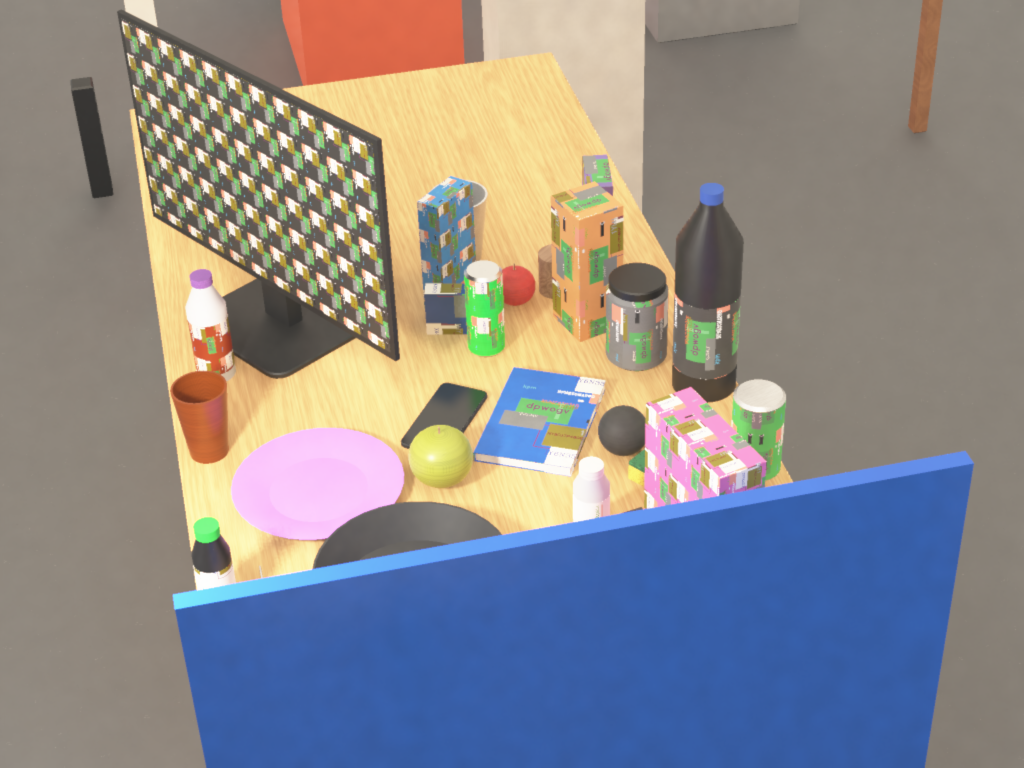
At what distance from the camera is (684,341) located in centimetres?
240.6

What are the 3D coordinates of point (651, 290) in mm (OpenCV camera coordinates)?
(188, -126, 2438)

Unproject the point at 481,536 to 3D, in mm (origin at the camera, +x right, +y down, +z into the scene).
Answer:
(-37, 187, 2208)

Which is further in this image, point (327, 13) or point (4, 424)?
point (327, 13)

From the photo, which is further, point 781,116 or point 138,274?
point 781,116

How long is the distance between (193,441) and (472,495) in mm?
374

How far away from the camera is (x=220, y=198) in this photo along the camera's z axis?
2559mm

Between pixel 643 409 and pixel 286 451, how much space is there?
483 mm

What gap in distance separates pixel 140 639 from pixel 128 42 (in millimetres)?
1003

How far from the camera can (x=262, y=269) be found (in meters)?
2.565

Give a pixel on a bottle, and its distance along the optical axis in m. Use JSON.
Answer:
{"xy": [211, 555], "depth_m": 2.084}

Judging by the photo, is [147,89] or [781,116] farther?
[781,116]

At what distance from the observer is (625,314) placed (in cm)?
245.3

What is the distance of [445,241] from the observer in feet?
8.423

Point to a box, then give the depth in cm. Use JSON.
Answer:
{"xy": [446, 231], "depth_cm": 256.1}

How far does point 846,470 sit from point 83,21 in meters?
2.614

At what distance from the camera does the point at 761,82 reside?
4450mm

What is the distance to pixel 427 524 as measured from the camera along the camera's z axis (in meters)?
2.239

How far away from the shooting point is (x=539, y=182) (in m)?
2.927
